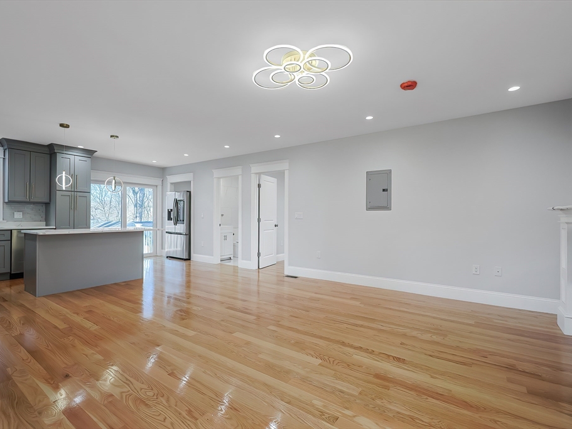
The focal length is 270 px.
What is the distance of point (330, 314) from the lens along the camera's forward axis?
132 inches

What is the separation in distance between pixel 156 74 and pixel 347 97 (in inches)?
84.0

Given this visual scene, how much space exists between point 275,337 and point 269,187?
14.1ft

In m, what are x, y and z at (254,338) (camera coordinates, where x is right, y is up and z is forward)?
(-0.31, -1.20, 2.63)

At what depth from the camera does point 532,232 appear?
3.59 metres

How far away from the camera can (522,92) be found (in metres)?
3.20

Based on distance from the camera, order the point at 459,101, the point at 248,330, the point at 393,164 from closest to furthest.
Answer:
the point at 248,330, the point at 459,101, the point at 393,164

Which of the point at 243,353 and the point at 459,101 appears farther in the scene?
the point at 459,101

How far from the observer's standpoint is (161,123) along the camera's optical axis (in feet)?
13.8

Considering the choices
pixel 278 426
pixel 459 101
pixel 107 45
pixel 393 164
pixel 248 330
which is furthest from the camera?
pixel 393 164

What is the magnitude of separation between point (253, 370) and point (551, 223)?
3.95m

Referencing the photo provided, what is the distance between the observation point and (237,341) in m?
2.56

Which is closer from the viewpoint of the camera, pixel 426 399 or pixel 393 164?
pixel 426 399

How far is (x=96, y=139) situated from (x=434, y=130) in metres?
5.95

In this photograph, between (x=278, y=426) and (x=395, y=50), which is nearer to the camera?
(x=278, y=426)

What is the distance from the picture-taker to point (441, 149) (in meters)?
4.16

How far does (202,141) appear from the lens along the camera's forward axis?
517 cm

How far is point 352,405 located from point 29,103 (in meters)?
4.84

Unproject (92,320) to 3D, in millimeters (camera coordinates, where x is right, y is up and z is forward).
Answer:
(-2168, -1181, 2997)

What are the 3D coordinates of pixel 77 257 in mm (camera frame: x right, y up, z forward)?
(-3357, -688, 4299)

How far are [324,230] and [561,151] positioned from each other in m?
3.34

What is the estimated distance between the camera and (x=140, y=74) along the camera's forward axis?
2.74m

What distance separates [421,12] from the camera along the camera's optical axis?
1.95m
